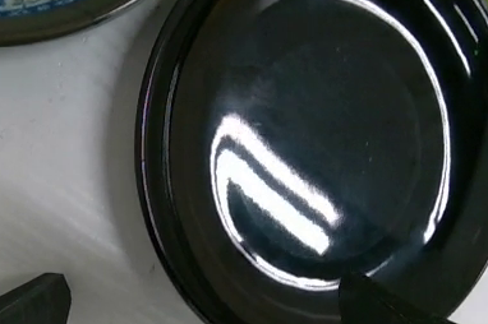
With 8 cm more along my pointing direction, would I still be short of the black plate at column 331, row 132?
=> no
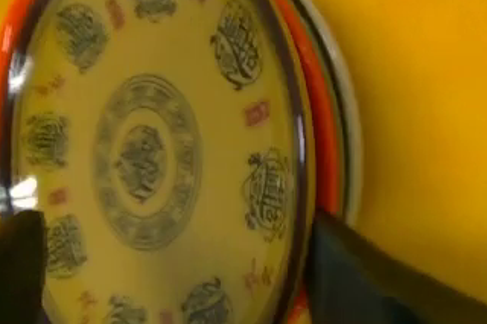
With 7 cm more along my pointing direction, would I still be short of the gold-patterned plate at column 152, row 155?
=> no
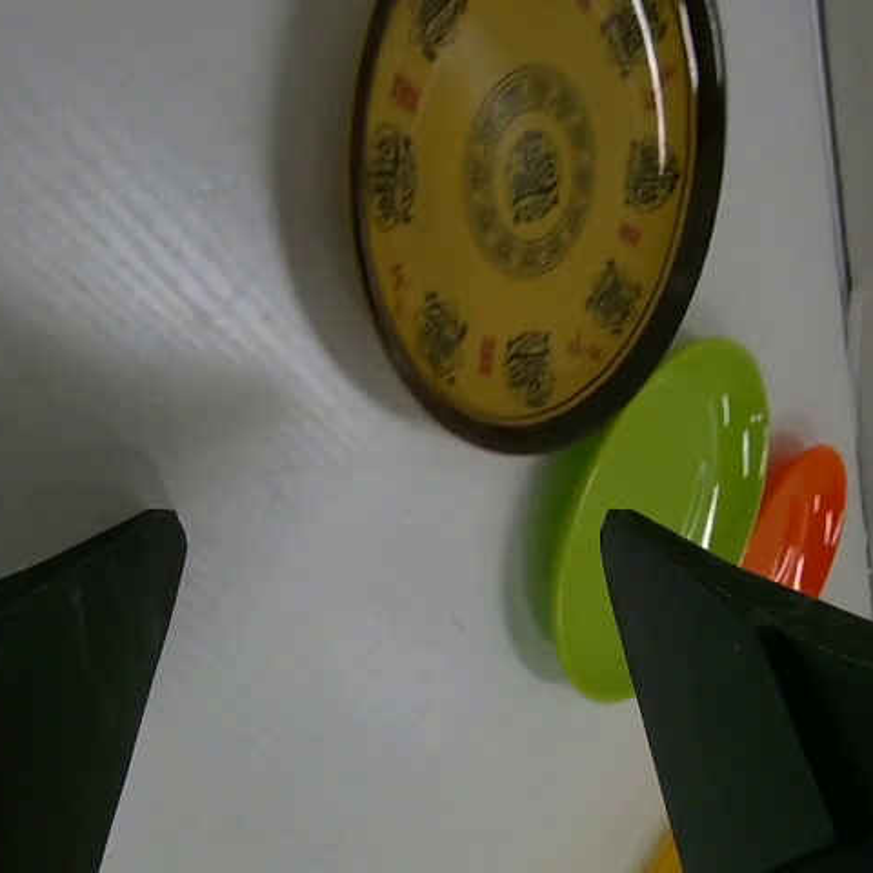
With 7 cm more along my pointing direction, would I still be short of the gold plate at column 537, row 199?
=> yes
